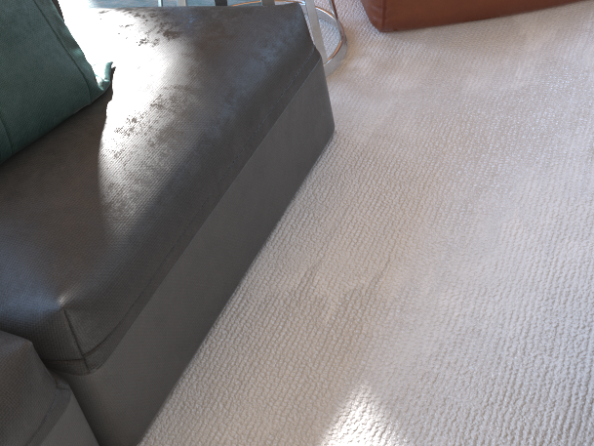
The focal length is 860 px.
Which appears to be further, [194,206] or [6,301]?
[194,206]

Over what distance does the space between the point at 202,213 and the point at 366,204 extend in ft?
1.57

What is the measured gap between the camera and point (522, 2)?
2.47 m

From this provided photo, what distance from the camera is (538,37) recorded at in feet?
7.82

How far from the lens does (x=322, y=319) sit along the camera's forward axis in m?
1.66

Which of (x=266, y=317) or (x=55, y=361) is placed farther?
(x=266, y=317)

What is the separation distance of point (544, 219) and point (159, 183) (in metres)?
0.82

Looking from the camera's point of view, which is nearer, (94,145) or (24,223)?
(24,223)

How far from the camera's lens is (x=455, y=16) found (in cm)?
247

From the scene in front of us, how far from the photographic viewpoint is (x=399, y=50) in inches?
95.7

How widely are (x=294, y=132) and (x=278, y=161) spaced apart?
9 centimetres

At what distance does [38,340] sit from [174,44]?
749mm

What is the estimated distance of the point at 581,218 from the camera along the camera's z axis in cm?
181

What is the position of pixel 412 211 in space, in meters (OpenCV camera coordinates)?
(0.25, -0.02, 1.88)

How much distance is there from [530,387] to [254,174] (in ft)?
2.18

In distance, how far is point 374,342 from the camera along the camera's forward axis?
1.60 metres

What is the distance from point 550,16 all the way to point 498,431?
1.44 m

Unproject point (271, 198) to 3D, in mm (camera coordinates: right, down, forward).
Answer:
(-54, -52, 1838)

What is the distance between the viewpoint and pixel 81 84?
158 cm

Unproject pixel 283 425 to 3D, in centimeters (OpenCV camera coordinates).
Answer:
(-2, 35, 147)

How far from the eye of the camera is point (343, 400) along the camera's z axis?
1500 mm

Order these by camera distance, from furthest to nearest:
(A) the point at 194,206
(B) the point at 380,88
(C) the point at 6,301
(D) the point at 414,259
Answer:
1. (B) the point at 380,88
2. (D) the point at 414,259
3. (A) the point at 194,206
4. (C) the point at 6,301

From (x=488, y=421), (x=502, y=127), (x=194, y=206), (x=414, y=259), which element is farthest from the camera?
(x=502, y=127)
